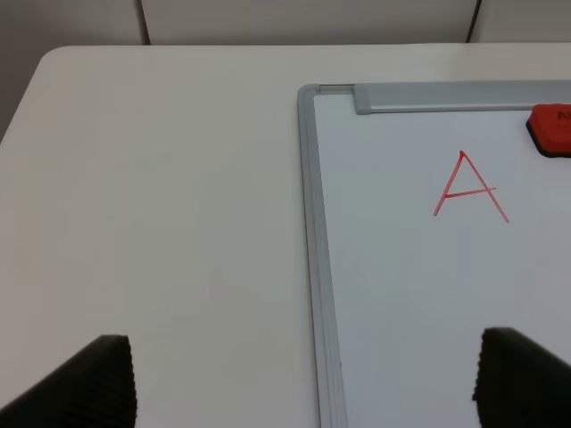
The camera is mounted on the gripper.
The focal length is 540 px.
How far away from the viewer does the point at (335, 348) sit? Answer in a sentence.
The camera's distance to the point at (335, 348) comes out to 386 millimeters.
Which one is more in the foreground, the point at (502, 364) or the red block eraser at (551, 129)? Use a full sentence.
Of the point at (502, 364) and the red block eraser at (551, 129), the shallower in depth is the point at (502, 364).
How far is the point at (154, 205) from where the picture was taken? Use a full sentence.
The camera is separated from the point at (154, 205) by 473 millimeters.
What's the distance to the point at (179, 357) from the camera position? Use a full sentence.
The point at (179, 357) appears at a camera distance of 380 millimeters.
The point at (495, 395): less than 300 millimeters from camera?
Yes.
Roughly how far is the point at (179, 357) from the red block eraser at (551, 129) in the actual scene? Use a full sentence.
The distance from the point at (179, 357) to the red block eraser at (551, 129) is 396 millimeters.
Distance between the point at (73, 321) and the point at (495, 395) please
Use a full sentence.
The actual distance between the point at (73, 321) and the point at (495, 395) is close to 353 millimeters.
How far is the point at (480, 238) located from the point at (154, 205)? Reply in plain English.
Straight-line distance, the point at (480, 238) to the point at (154, 205): 277 millimeters.
